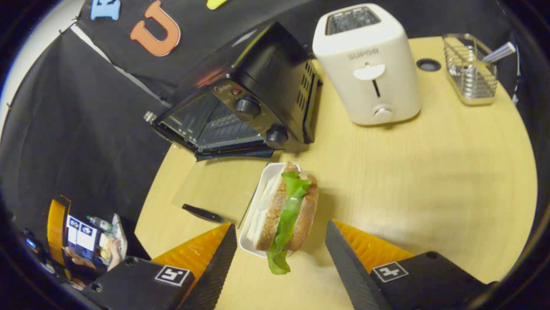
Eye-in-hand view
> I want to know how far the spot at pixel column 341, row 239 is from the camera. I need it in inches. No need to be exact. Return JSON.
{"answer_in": 4}
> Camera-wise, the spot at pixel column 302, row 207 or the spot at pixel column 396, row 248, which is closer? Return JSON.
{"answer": "spot at pixel column 396, row 248"}
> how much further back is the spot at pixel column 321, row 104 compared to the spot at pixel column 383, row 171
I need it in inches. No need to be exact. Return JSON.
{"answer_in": 6}
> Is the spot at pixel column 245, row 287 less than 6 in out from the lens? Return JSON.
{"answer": false}
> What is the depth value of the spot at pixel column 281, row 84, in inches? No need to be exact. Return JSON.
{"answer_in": 11}
